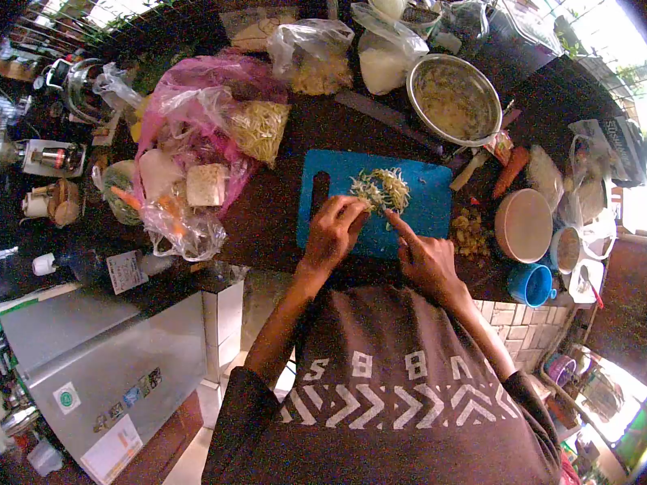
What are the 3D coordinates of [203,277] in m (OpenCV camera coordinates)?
(-0.584, 0.166, 1.108)

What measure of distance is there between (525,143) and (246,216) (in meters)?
0.655

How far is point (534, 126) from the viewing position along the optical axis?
39.4 cm

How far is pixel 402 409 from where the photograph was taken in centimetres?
17.1

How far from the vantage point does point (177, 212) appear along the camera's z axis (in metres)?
0.433

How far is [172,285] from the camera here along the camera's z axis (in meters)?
0.982

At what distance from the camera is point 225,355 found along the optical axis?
1263 millimetres

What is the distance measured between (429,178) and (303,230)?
0.268 metres

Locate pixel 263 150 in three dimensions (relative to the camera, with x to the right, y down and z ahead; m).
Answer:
(-0.111, -0.171, 0.429)

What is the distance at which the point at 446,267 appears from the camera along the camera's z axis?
1.225 feet

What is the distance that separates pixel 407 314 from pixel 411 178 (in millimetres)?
264

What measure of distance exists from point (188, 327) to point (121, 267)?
1.441 feet

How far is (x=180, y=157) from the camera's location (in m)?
0.424

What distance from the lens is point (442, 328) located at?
0.298 metres

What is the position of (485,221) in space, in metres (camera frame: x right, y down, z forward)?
(0.340, -0.046, 0.440)

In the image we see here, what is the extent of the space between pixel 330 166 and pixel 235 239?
0.776 feet

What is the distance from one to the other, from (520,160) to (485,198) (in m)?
0.147

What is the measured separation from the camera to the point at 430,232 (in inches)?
18.03
